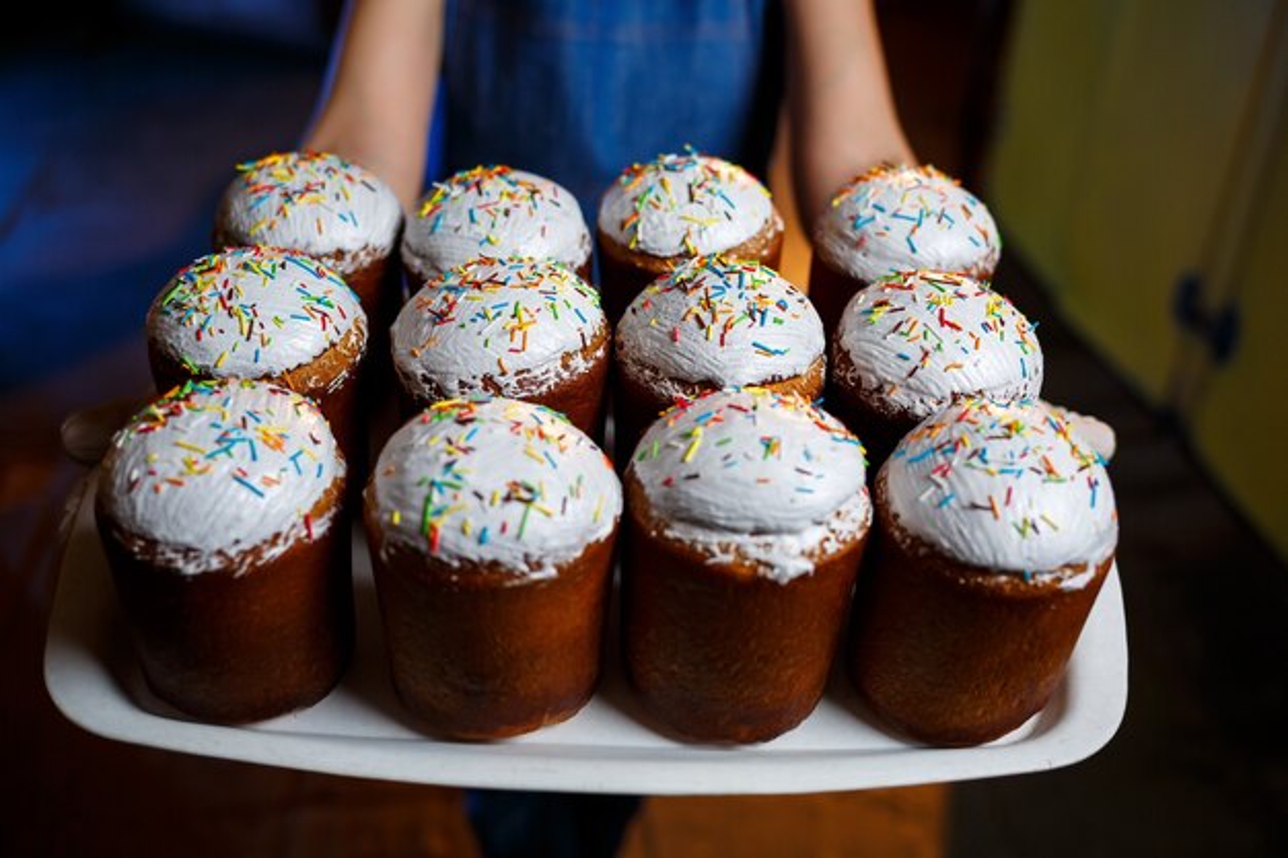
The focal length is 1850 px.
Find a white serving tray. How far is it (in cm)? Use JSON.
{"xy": [573, 745], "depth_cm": 69.4}
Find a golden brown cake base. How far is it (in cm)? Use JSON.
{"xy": [957, 638], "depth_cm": 68.2}
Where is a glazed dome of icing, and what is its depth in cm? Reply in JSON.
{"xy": [494, 486], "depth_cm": 65.3}
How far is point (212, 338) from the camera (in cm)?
72.8
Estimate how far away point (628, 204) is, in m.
0.835
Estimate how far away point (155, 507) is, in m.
0.652
